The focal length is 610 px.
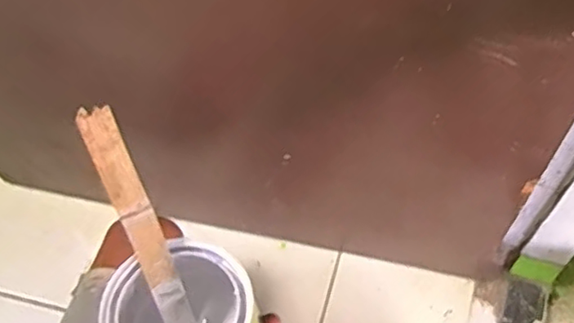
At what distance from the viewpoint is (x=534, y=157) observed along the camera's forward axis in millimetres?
562

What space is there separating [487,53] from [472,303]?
1.787 feet

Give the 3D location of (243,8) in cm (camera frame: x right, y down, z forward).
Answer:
(-4.5, -16.3, 67.1)

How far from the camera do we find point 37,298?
1007mm

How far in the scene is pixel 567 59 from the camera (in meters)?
0.44

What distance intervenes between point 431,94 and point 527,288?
502 mm

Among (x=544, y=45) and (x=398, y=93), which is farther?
(x=398, y=93)

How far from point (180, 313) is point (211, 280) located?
4.7 centimetres

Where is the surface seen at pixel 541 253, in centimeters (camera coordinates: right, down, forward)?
(35.4, 12.7, 81.6)

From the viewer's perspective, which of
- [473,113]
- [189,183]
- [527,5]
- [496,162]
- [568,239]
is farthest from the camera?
[189,183]

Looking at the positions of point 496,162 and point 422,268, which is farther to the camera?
point 422,268

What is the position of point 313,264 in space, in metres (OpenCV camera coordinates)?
(0.043, 0.163, 0.957)

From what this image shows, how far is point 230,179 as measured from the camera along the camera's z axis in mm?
846

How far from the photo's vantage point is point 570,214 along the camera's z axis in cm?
68.9

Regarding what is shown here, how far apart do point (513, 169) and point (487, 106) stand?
4.21 inches

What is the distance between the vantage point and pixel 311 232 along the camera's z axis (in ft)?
3.10

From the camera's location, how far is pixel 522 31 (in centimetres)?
42.9

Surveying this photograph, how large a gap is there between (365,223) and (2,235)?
599 millimetres

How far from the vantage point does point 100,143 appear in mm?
418

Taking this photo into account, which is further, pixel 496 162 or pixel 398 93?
pixel 496 162

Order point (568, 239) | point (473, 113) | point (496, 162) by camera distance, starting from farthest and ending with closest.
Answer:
point (568, 239)
point (496, 162)
point (473, 113)

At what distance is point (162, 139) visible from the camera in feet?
2.59

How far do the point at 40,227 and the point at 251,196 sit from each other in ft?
1.30
